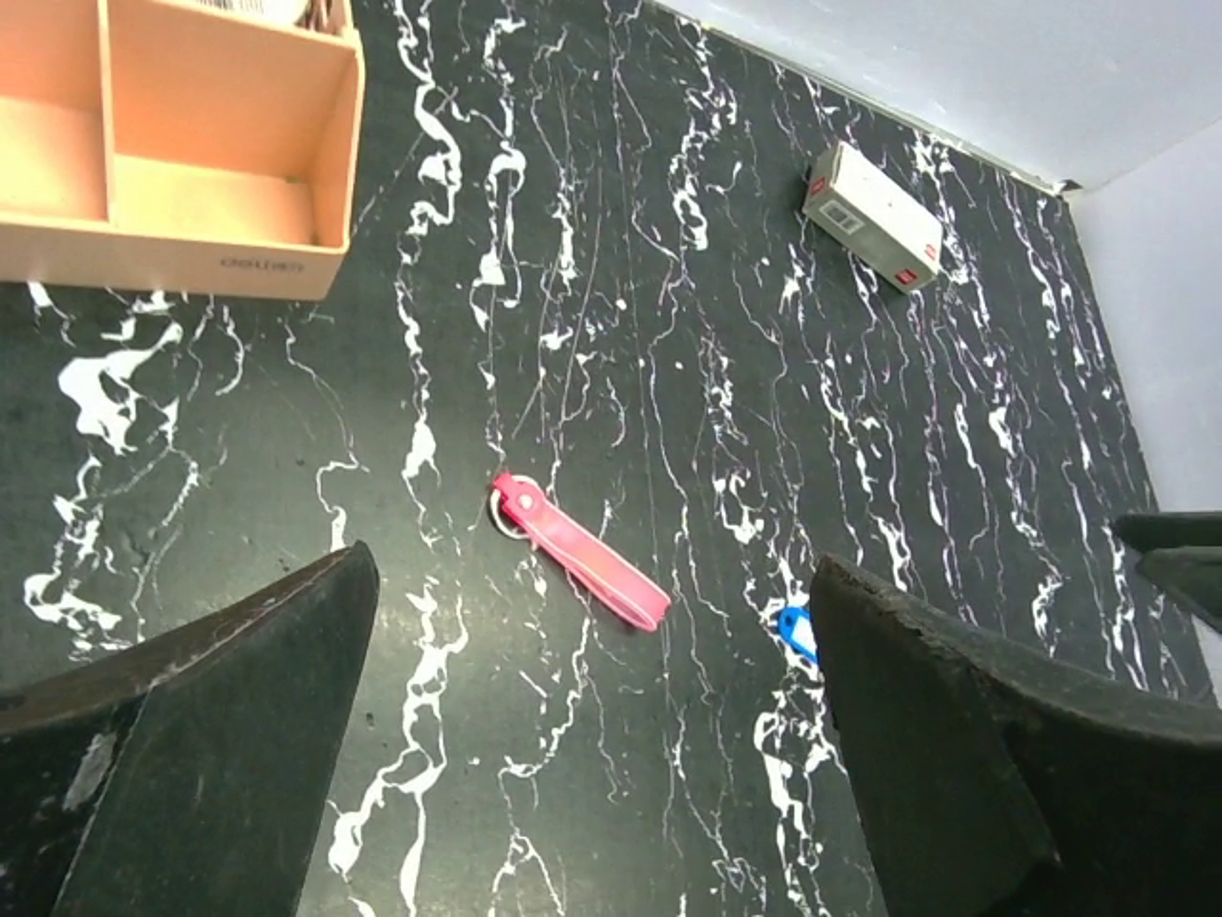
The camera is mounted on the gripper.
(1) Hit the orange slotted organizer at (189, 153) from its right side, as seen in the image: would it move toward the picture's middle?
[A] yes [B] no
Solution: B
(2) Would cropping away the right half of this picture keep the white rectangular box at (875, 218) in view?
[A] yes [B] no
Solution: B
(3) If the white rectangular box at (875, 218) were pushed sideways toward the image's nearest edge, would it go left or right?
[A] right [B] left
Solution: A
